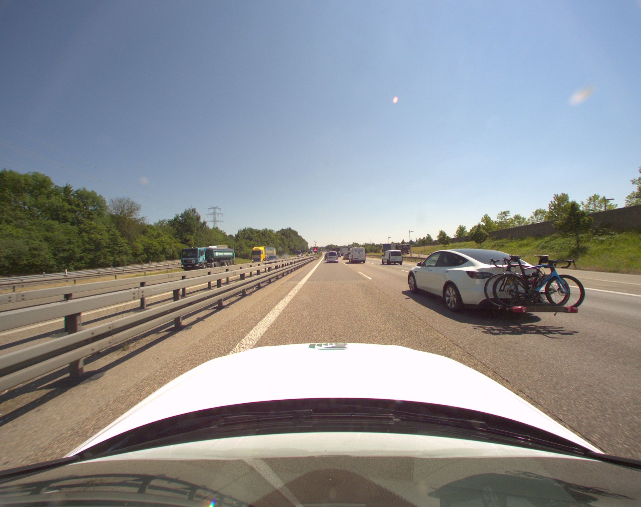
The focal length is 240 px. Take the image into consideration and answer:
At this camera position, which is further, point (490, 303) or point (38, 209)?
point (38, 209)

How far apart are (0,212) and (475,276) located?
4922 cm

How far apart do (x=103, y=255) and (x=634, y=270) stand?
213 ft

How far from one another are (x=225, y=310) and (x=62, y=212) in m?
49.9

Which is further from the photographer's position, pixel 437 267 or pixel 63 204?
pixel 63 204

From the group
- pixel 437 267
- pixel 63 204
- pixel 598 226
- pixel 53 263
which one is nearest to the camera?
pixel 437 267

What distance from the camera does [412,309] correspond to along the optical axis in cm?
637

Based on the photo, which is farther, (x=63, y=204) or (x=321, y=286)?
(x=63, y=204)

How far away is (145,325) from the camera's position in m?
3.71

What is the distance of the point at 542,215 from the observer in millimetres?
70646

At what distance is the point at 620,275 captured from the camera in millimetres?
13860

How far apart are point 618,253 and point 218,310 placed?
1263 inches

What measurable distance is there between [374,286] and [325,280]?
358 centimetres

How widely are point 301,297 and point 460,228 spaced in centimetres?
7745

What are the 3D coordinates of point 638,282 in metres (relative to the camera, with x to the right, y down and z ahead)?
(14.32, 1.36, 10.95)

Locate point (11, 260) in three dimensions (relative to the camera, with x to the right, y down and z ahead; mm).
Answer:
(-36927, 976, 28246)

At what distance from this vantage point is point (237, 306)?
7.13 meters

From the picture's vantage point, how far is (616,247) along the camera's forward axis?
22040 millimetres

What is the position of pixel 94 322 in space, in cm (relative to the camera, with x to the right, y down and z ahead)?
(-588, 176, 610)

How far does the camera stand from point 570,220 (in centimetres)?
2557

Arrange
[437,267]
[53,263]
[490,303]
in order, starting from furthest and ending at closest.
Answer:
1. [53,263]
2. [437,267]
3. [490,303]

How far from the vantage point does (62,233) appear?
36.9 metres

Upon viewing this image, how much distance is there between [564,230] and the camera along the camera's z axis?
31.1 m
